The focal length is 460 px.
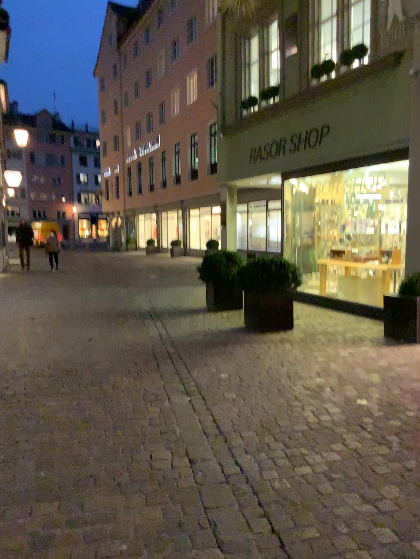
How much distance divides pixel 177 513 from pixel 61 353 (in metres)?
3.01

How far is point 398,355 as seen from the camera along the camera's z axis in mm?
4656

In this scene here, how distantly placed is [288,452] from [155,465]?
0.78 metres

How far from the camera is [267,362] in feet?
14.9

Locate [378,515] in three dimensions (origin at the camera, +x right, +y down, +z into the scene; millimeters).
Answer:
(769, 1101, 2105)

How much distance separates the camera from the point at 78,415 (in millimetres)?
3209

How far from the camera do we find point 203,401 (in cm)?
353

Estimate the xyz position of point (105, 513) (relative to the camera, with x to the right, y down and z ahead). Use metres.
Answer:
(-0.47, 1.09, 2.11)

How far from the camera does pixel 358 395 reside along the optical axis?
11.8 ft

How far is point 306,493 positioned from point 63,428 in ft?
5.21

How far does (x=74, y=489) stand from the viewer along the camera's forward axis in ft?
7.53

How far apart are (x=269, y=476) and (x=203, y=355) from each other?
93.3 inches

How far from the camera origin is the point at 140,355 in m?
4.77

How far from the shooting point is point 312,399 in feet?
11.6

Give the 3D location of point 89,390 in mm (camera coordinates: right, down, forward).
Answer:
(-955, 942, 3707)

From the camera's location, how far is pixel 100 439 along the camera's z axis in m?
2.85

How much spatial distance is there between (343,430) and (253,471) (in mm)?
795
